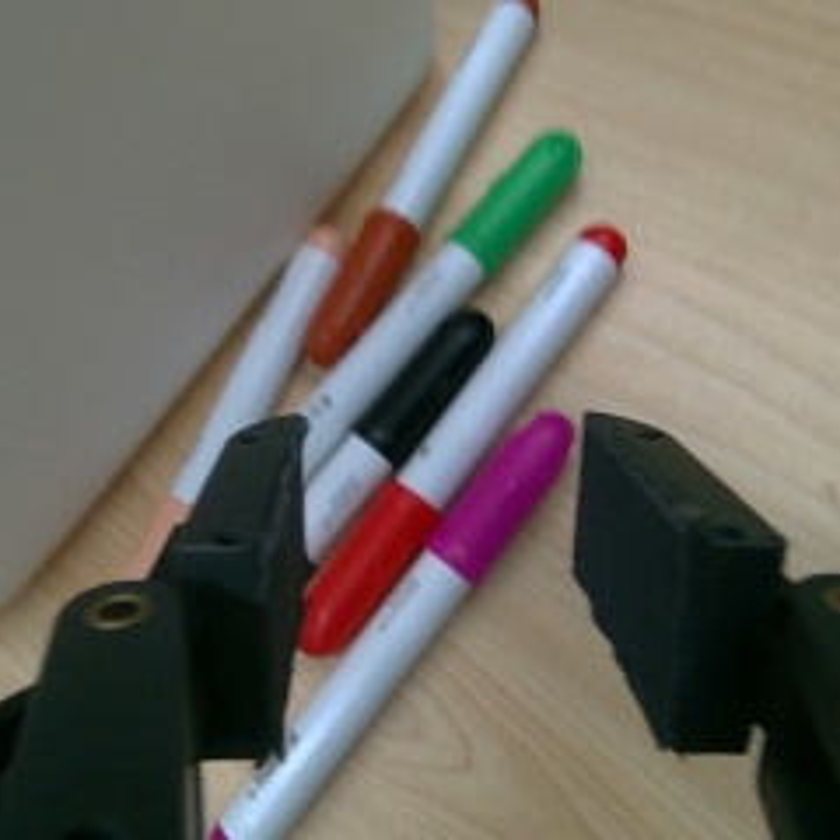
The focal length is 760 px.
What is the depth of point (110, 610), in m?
0.070
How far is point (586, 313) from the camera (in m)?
0.201
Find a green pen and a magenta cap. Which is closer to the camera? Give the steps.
Green pen: at (530, 187), depth ≈ 20.9 cm
Magenta cap: at (509, 484), depth ≈ 18.4 cm
Comparison: 18.4 < 20.9
Closer: magenta cap
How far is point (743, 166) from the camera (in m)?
0.214
